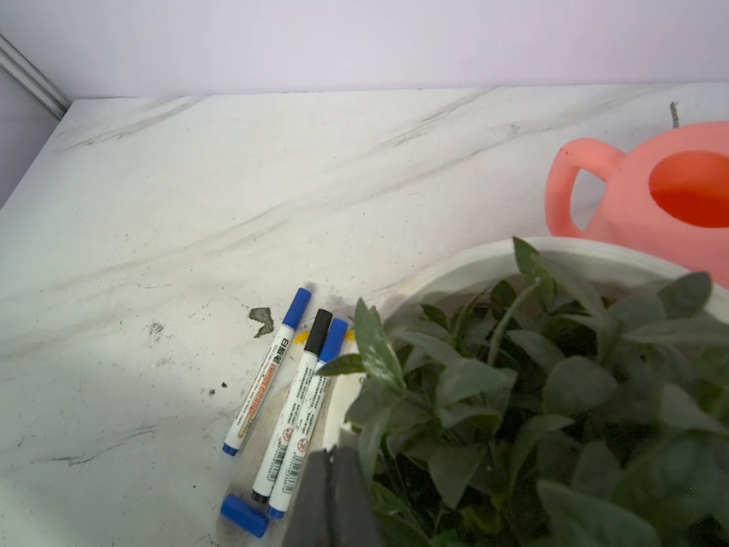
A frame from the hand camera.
the pink watering can located at column 722, row 223 z-depth: 18.8 cm.
nearer to lens (the surface at column 221, row 148 / the surface at column 71, row 92): The surface at column 221, row 148.
camera-to-loose blue pen cap located at column 244, row 514 distance: 26.6 cm.
estimated 3D distance, the loose blue pen cap located at column 244, row 514 to the pink watering can located at column 722, row 223: 32.1 cm.
direct distance the surface at column 221, row 148–the surface at column 2, row 191: 43.1 cm.
the surface at column 334, row 63 vs the surface at column 221, row 399 nearer: The surface at column 221, row 399.
